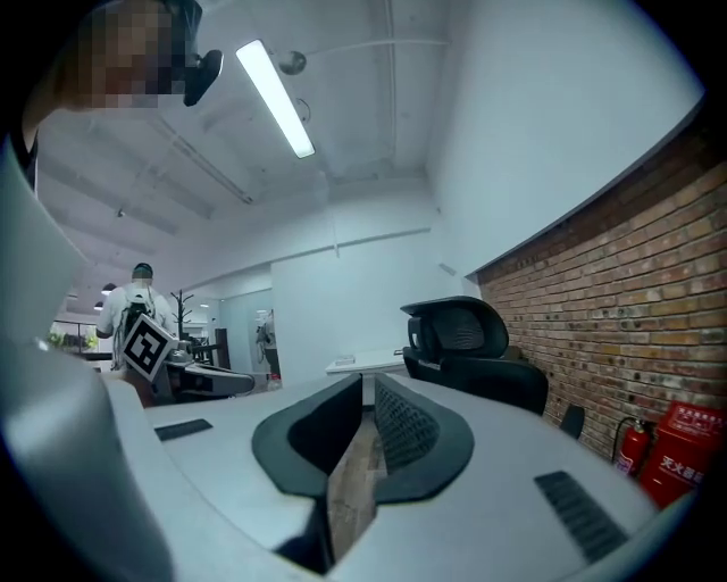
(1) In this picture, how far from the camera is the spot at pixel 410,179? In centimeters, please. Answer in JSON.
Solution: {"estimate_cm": 223.4}
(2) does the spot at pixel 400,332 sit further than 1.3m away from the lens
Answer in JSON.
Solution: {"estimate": true}
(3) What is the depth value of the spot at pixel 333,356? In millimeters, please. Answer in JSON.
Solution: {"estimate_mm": 2020}
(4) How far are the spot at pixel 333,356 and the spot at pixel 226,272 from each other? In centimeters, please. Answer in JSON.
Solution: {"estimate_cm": 227.1}
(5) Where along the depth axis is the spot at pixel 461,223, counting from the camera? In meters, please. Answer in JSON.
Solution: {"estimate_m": 1.625}
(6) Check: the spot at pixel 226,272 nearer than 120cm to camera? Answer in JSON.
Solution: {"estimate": false}
